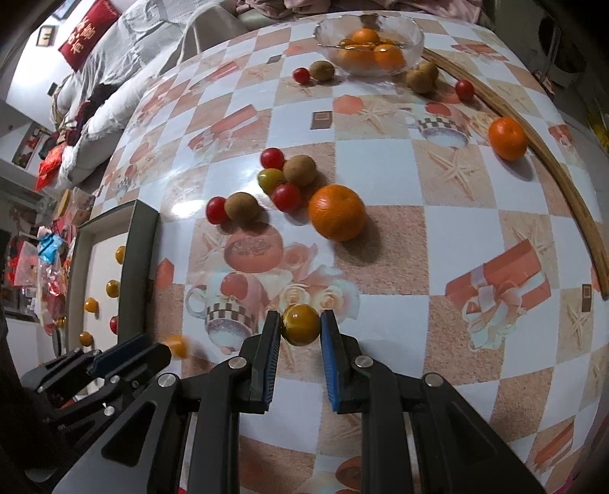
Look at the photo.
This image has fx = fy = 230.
what depth is pixel <170, 182> at
Roughly is fine.
24 cm
I want to know how far pixel <316, 212> is from the camera. Roughly is fine.
14 cm
Which is the more faraway one, pixel <181, 142> or pixel <337, 161>?
pixel <181, 142>
Depth to pixel <317, 426>, please. Roughly is fine.
14 cm
the camera and pixel <244, 372> more than 3 cm apart? Return a boolean.
true
